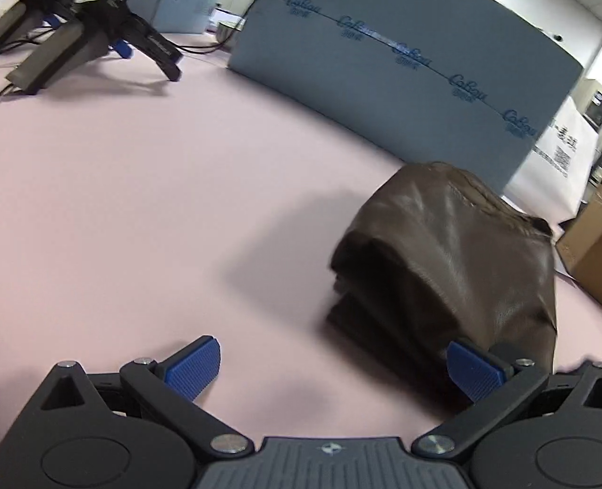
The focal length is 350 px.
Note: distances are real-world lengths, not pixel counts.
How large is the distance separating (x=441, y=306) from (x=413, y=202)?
0.229 ft

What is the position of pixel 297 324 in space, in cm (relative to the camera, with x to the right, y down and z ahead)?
(-0.2, 4.4, 19.4)

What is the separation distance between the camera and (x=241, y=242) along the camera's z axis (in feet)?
0.752

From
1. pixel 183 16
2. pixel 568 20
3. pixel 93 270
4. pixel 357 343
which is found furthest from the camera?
pixel 568 20

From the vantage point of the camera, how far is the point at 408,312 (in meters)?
0.158

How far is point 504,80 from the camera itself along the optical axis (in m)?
0.401

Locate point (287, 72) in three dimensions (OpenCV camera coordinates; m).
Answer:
(-0.026, -0.273, 0.517)

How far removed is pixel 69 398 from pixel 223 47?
70.4cm

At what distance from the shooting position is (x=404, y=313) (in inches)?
6.36

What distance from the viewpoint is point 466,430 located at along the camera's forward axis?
6.2 centimetres

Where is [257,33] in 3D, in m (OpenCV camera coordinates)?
(-0.078, -0.341, 0.501)

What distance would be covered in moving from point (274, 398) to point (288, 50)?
0.510m

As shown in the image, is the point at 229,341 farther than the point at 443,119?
No

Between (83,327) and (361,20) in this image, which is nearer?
(83,327)

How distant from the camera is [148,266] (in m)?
0.183

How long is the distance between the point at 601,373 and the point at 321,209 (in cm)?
25.1

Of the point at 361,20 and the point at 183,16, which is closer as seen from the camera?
the point at 361,20

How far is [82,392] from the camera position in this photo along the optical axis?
0.245 ft

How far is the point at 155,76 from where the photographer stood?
40.6 centimetres

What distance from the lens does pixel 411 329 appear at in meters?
0.161

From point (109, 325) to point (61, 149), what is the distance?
16.6cm

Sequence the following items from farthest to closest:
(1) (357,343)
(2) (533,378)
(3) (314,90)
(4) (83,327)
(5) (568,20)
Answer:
(5) (568,20), (3) (314,90), (1) (357,343), (4) (83,327), (2) (533,378)

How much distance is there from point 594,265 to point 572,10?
417.6cm
